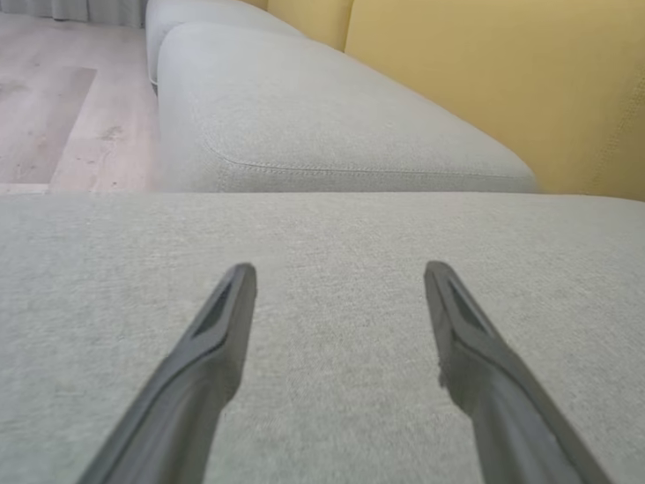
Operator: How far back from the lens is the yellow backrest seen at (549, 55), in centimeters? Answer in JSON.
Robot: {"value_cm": 72.8}
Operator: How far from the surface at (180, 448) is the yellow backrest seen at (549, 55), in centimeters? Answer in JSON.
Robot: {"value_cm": 86.0}
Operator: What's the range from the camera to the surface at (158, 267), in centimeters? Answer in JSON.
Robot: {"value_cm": 24.0}
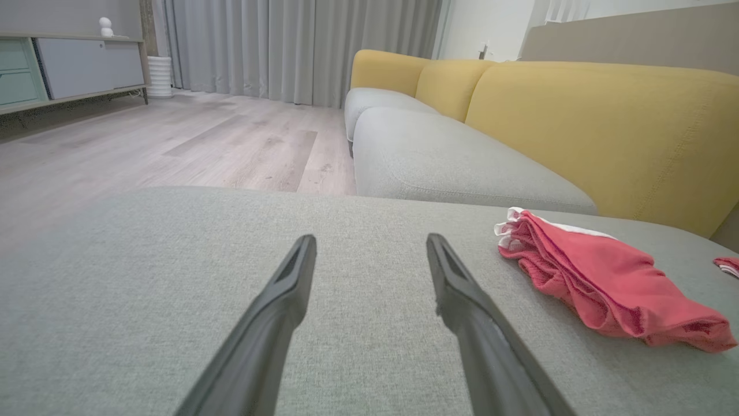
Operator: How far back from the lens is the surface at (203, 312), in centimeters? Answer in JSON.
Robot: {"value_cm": 20.1}
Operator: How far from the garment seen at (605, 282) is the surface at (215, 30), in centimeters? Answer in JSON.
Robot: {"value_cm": 393.9}
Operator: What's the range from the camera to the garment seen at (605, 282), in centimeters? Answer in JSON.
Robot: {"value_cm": 22.6}
